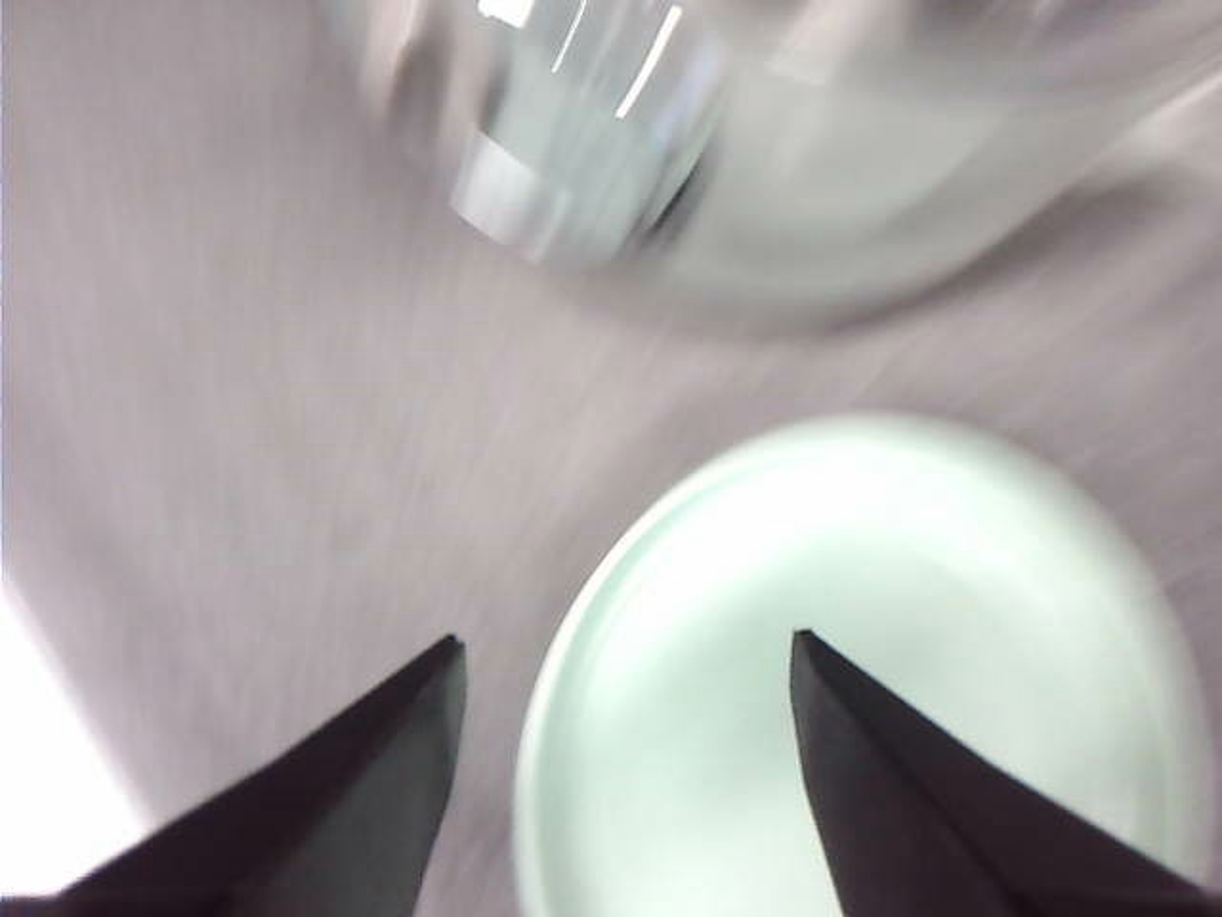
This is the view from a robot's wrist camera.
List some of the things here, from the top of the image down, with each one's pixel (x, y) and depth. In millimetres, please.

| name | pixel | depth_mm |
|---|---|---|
| clear glass cup | [814, 155] | 176 |
| light green plate | [659, 774] | 256 |

